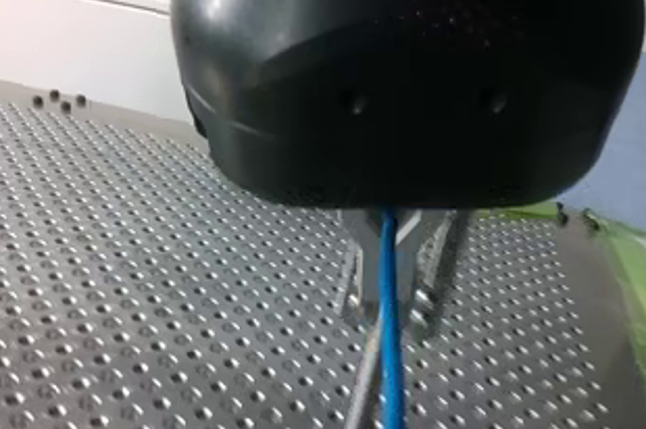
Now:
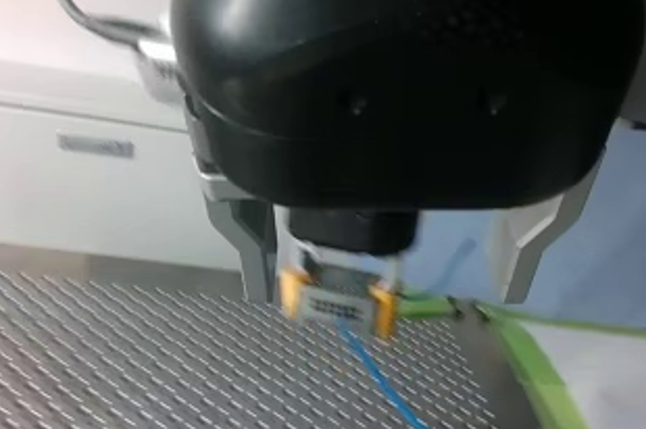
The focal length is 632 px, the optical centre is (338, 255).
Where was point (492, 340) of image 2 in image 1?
[597, 244]
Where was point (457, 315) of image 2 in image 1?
[561, 219]
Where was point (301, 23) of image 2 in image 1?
moved
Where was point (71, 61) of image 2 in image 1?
out of view
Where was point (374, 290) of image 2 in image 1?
hidden
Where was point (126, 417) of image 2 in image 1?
[187, 241]
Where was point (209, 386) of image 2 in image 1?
[274, 233]
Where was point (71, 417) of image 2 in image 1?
[138, 233]
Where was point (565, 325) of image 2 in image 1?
out of view
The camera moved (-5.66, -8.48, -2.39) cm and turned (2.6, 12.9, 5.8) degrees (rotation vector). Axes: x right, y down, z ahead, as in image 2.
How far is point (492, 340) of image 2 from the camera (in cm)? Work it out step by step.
In image 1: (597, 244)
Lens distortion: small
Corrected for the turn = (597, 244) rotated by (-2.6, -12.9, -5.8) degrees = (442, 255)
Disparity in y = 255 - 340 = -85 px
Pixels from centre = 255 - 255 = 0 px
Depth = (focal length · move down - pixels from centre · move ahead) / disparity = (632 · (-8.48) - 0 · (-2.39)) / (-85) = (-5359.36 - 0) / (-85) = -5359.36 / (-85) = 63.1 cm
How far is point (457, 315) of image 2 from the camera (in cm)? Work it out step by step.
In image 1: (561, 219)
Lens distortion: small
Corrected for the turn = (561, 219) rotated by (-2.6, -12.9, -5.8) degrees = (407, 235)
Disparity in y = 235 - 315 = -80 px
Pixels from centre = 235 - 255 = -20 px
Depth = (focal length · move down - pixels from centre · move ahead) / disparity = (632 · (-8.48) - (-20) · (-2.39)) / (-80) = (-5359.36 - 47.8) / (-80) = -5407.16 / (-80) = 67.6 cm
